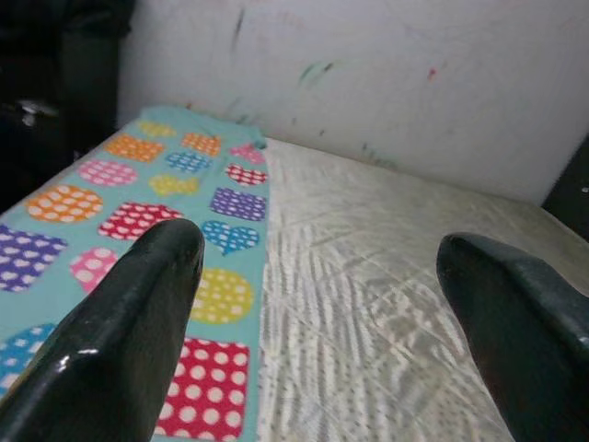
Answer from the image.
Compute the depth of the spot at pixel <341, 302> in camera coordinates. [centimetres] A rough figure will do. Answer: Roughly 69 cm
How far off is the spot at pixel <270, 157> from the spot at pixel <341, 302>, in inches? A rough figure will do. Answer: Roughly 27 in
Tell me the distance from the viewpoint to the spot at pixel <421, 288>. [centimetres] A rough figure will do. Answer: Roughly 80 cm
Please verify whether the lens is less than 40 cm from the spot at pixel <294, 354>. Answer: No
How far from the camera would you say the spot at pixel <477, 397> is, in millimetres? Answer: Roughly 579 mm
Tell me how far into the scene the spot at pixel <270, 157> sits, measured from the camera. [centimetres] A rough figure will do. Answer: Roughly 124 cm
